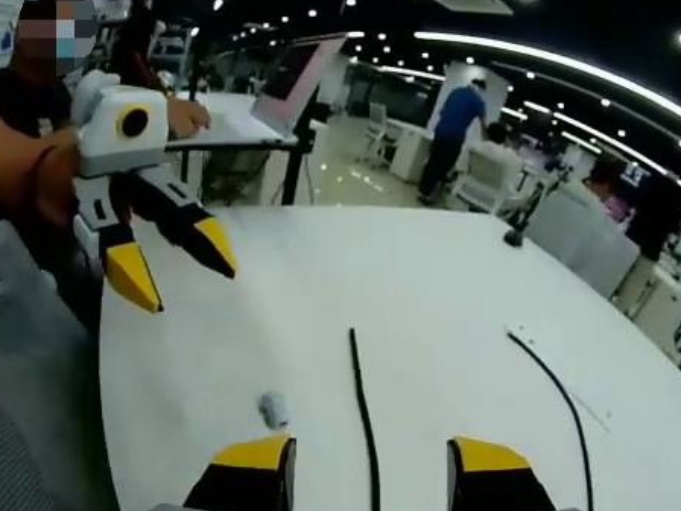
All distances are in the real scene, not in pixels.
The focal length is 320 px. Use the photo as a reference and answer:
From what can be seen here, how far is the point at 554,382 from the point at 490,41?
16.910 feet

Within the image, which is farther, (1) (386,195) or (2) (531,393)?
(1) (386,195)

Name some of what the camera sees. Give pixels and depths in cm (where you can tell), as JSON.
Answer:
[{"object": "gland", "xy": [272, 405], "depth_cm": 27.9}, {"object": "cable", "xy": [371, 450]}]

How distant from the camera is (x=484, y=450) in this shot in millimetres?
80

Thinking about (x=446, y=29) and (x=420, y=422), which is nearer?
(x=420, y=422)

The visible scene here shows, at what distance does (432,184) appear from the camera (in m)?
3.73

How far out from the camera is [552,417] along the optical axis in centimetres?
32.9

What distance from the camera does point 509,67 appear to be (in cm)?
445.7

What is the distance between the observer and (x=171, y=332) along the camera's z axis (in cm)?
32.4

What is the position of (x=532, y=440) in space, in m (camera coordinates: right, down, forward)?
(0.234, 0.221, 0.293)

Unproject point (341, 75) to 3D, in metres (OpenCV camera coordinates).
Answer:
(-0.028, -3.431, 5.438)

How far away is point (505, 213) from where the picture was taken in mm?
2793

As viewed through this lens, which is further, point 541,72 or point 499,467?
point 541,72

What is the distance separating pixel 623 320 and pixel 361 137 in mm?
4998

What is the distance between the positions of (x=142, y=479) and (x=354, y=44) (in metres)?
6.64

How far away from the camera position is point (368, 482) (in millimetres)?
229

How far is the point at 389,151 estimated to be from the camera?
4619 millimetres

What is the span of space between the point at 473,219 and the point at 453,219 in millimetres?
115
